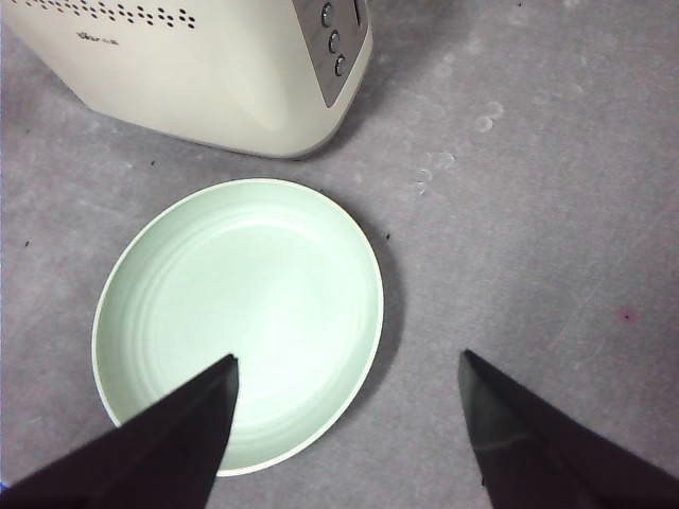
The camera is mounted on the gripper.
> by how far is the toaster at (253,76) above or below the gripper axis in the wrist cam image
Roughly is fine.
In the gripper frame, the vertical correction needed to align with the toaster is 67mm up.
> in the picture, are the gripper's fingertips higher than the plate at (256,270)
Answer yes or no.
No.
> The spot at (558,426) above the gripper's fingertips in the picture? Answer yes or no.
No.
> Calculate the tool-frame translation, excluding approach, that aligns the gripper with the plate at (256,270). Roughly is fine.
To line the gripper up with the plate at (256,270) in its own frame, it should move 68mm to the left and 67mm down.
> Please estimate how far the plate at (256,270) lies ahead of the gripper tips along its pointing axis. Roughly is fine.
The axial distance from the jaws to the plate is 218mm.
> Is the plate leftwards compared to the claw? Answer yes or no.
Yes
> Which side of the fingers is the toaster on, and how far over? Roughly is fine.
The lateral offset of the toaster from the gripper fingertips is 57mm to the left.
